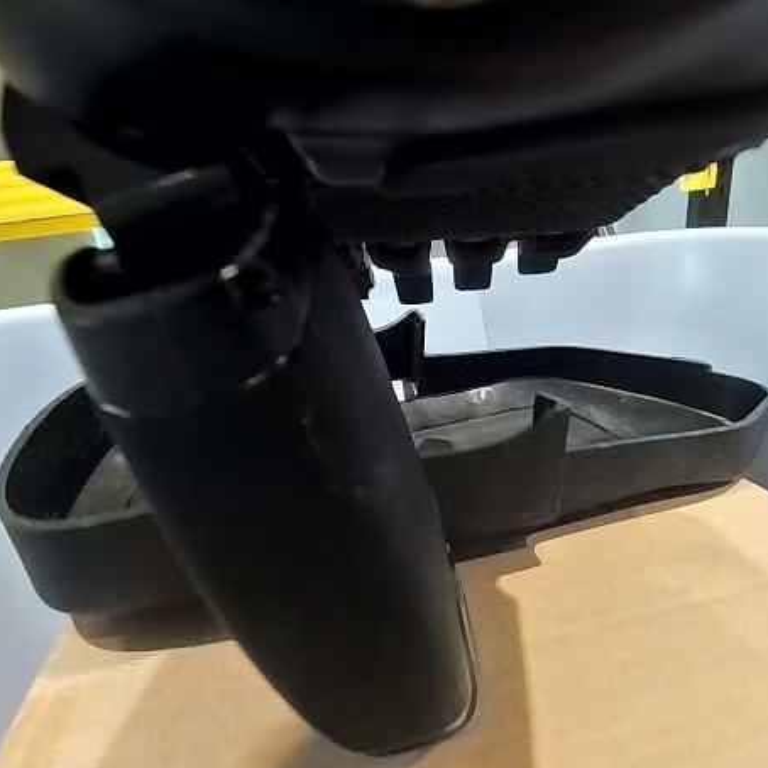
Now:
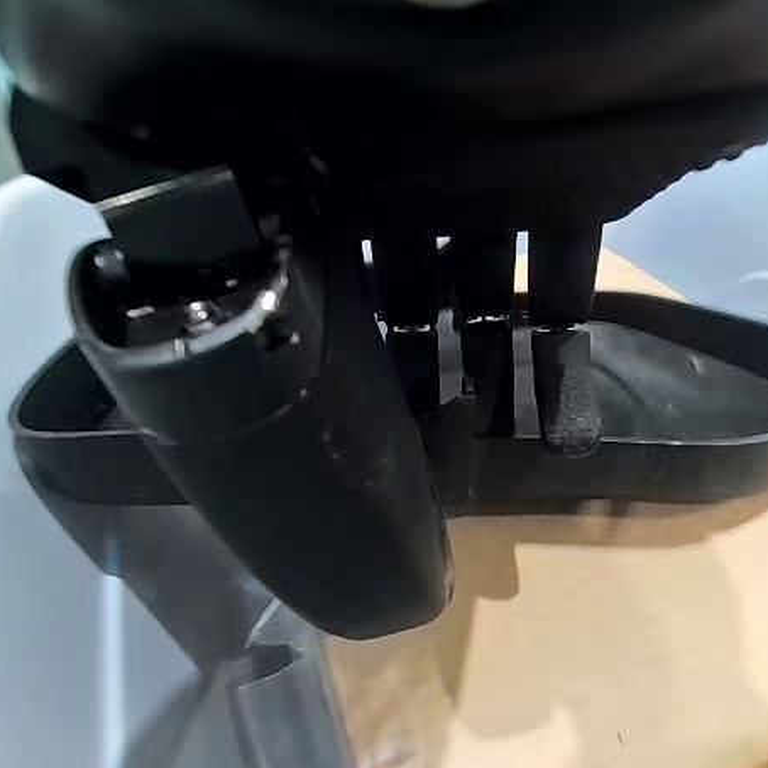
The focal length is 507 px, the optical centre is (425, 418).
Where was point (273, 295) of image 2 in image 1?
moved
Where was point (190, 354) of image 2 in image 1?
moved
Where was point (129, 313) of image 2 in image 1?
on the gripper
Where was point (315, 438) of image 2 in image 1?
on the gripper
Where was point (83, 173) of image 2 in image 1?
on the gripper
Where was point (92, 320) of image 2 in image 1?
on the gripper
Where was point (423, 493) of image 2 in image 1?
on the gripper
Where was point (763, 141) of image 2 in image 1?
on the gripper
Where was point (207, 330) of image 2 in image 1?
moved
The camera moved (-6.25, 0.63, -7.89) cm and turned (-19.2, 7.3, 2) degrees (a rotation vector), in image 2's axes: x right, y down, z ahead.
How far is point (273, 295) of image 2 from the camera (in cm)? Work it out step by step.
In image 1: it moved, so can't triangulate
Estimated depth ≈ 5.1 cm
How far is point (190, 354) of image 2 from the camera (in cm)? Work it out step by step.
In image 1: it moved, so can't triangulate
Estimated depth ≈ 5.0 cm
